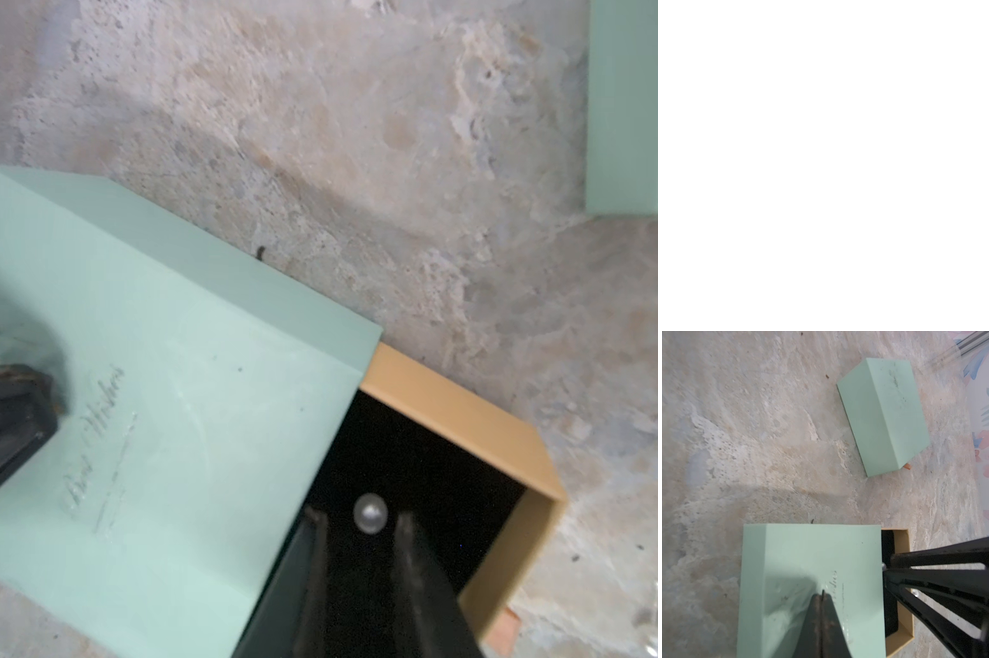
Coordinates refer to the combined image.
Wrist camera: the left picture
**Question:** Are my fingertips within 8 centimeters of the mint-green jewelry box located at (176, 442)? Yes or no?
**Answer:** Yes

